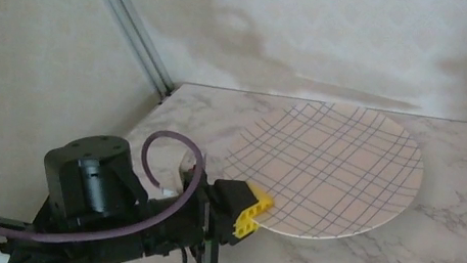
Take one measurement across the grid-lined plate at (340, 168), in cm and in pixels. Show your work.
Real span ≈ 24.9 cm
Opposite edges: (224, 170), (422, 170)
Span in pixels = 422 − 224 = 198 px
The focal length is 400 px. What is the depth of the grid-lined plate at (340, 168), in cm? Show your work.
Distance from the camera = focal length × real span ÷ span in pixels = 400 × 24.9 ÷ 198 = 50.3 cm
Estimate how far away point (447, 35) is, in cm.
48.3
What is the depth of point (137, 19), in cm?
77.2
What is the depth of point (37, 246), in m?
0.32
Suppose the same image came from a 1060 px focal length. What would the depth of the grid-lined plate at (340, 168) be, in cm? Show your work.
Distance from the camera = focal length × real span ÷ span in pixels = 1060 × 24.9 ÷ 198 = 133.3 cm
